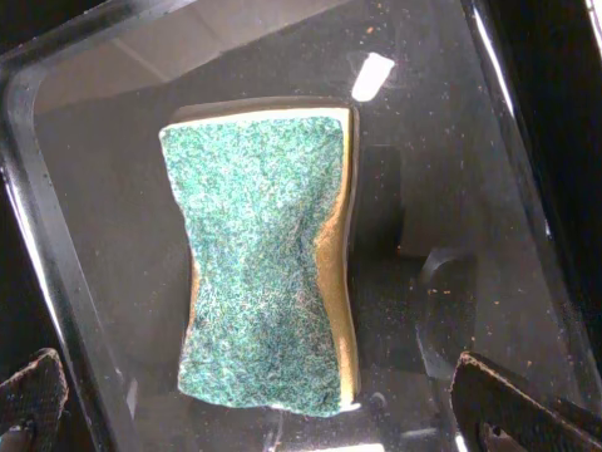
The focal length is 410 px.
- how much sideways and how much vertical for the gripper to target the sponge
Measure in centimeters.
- Right: 0.1 cm; up: 1.4 cm.
